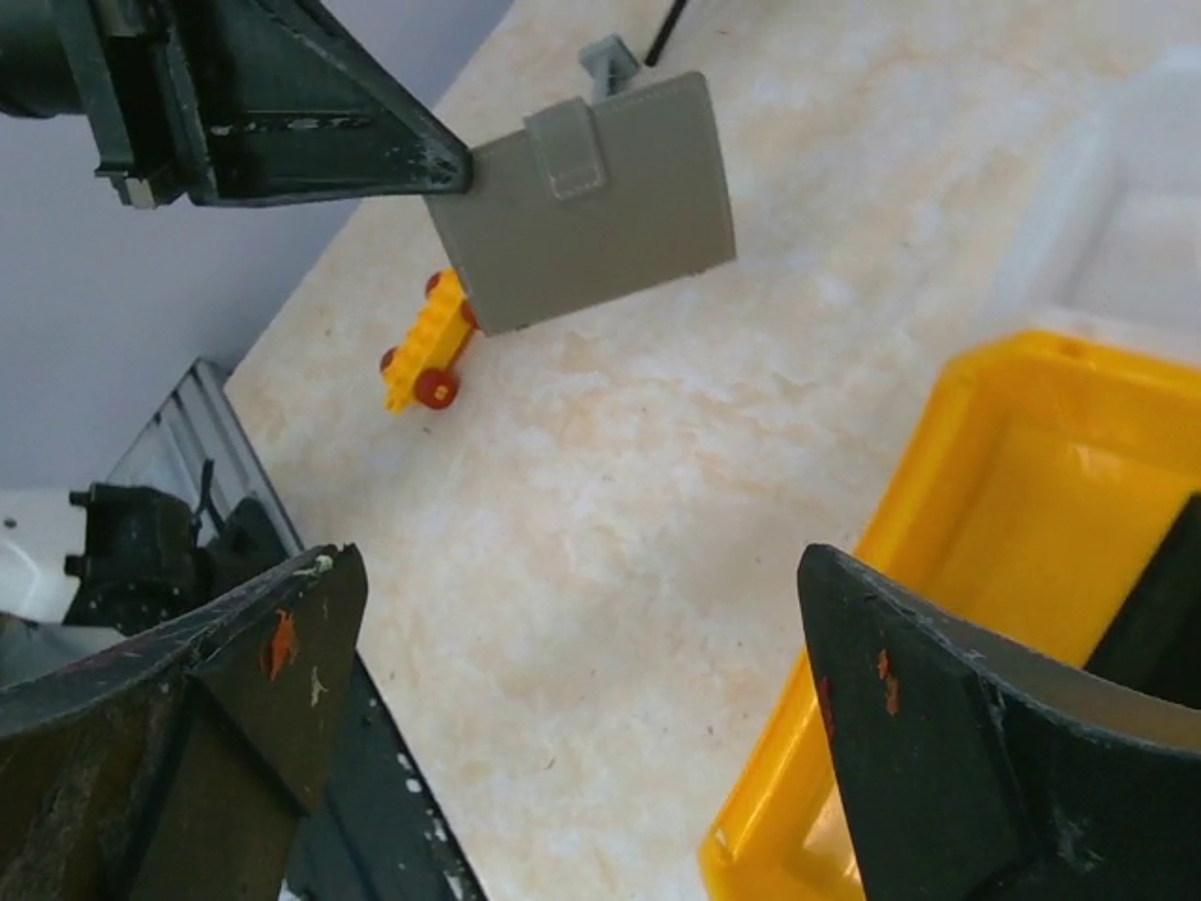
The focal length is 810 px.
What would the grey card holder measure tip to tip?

It's about 10.0 cm long.

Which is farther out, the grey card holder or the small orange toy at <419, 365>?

The small orange toy is further away.

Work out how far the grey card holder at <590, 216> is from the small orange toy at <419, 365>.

Approximately 29.6 cm.

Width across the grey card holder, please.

About 6.9 cm.

